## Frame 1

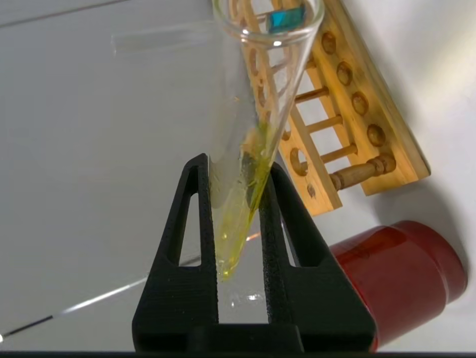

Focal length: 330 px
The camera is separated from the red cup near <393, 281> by 9.5 in.
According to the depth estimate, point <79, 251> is 15.5 in from the camera.
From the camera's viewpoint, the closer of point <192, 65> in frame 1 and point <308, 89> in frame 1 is point <308, 89> in frame 1.
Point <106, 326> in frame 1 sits 15.1 in from the camera.
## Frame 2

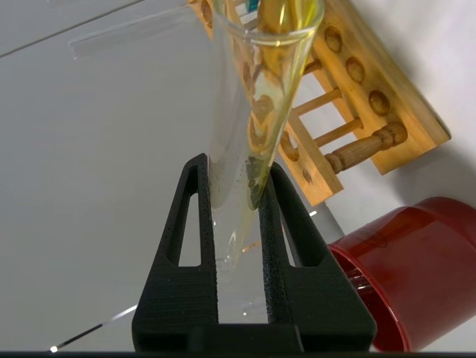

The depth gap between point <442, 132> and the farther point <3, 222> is 6.6 in.
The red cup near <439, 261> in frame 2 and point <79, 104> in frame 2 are 17.1 in apart.
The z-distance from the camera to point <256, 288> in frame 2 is 15.8 in.
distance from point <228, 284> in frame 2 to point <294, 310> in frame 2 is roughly 13.4 in
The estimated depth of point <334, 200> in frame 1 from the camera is 9.3 in.
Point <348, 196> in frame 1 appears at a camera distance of 14.5 in.
